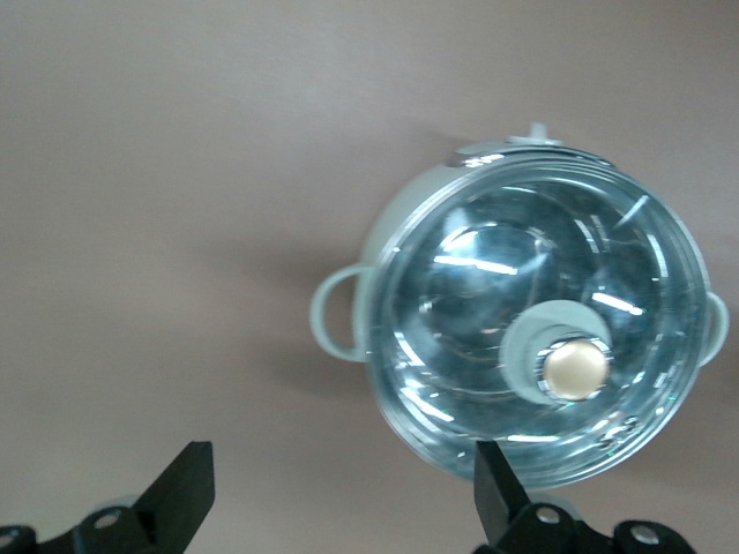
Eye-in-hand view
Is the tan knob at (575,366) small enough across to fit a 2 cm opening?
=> nope
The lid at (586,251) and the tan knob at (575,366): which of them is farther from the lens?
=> the lid
